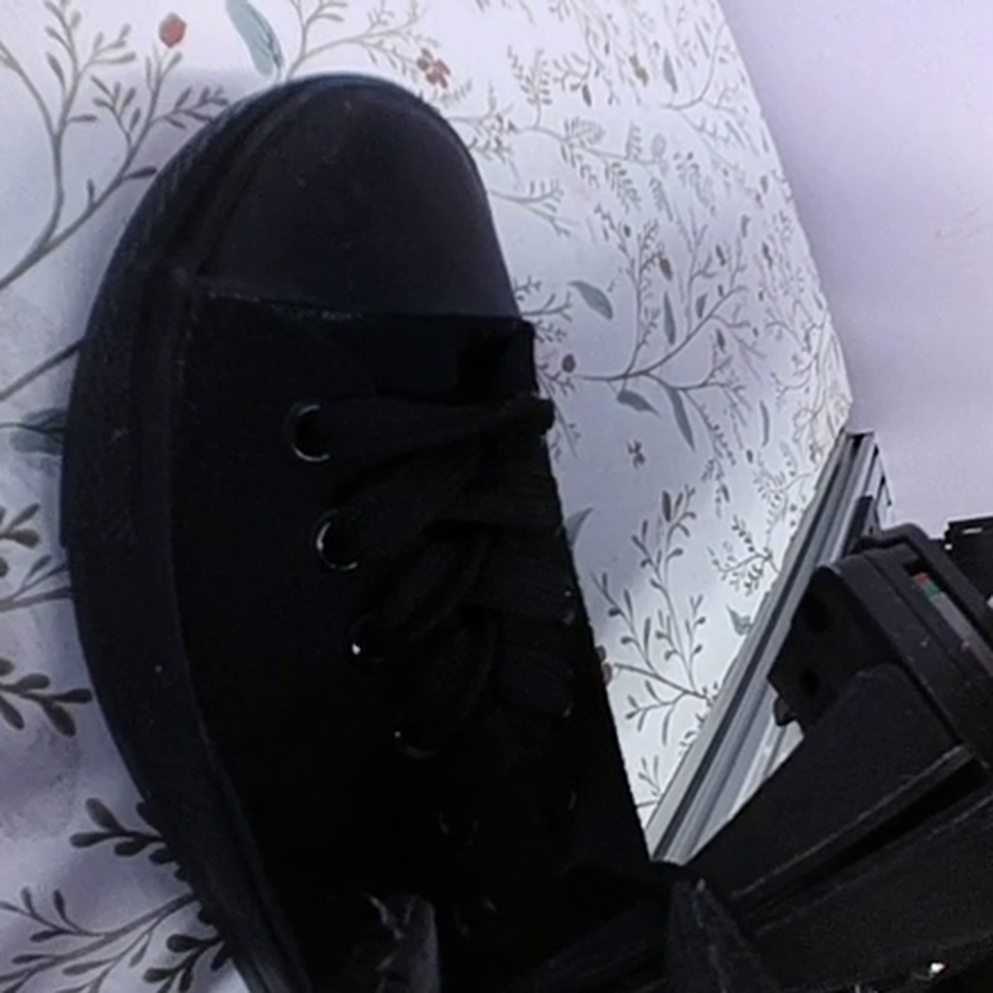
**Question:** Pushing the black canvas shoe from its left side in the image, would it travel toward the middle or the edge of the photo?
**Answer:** the middle

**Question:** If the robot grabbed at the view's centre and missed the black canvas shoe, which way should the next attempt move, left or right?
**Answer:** left

